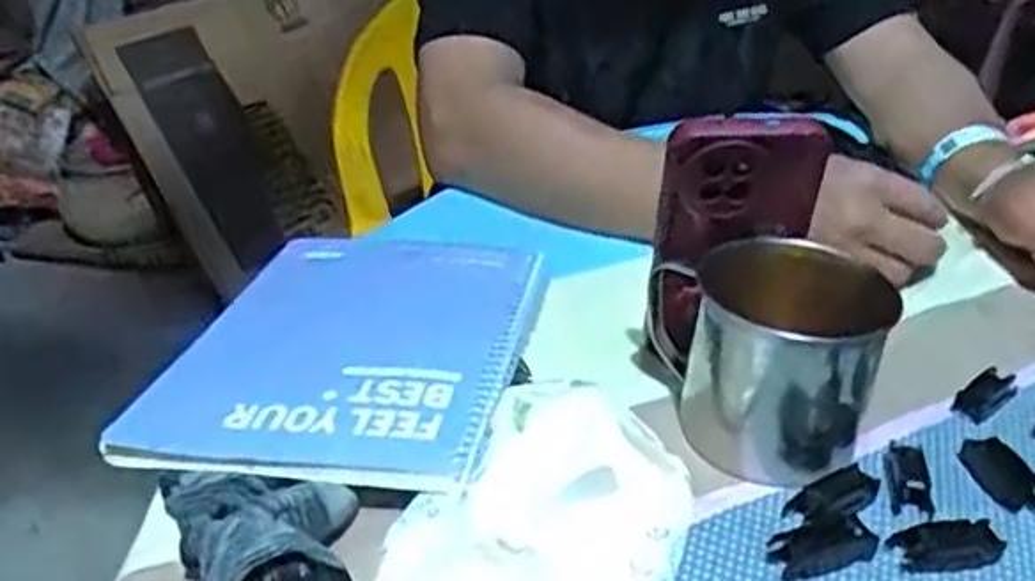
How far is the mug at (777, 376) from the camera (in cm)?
50.3
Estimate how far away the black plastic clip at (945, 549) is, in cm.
43.8
